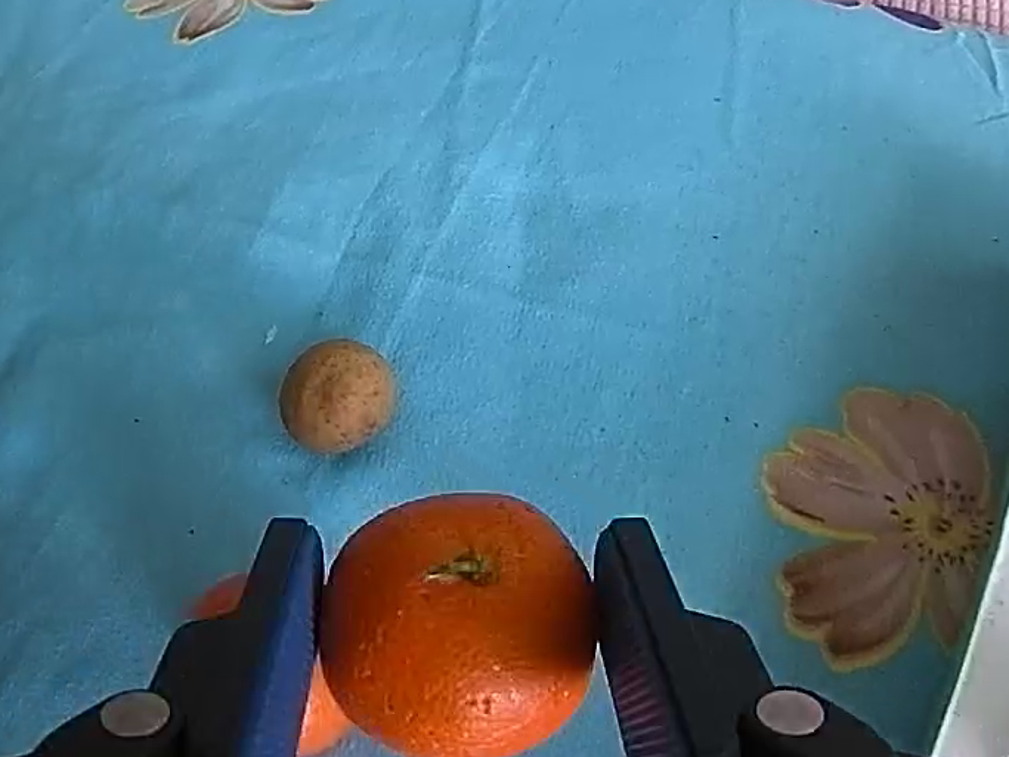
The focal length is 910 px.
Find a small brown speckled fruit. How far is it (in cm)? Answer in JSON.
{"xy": [337, 394], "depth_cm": 19.6}
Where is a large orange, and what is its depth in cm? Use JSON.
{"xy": [458, 630], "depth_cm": 10.4}
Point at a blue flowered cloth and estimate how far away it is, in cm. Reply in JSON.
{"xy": [603, 213], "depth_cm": 24.4}
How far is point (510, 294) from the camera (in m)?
0.23
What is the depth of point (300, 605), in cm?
10.4
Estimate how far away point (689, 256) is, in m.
0.23
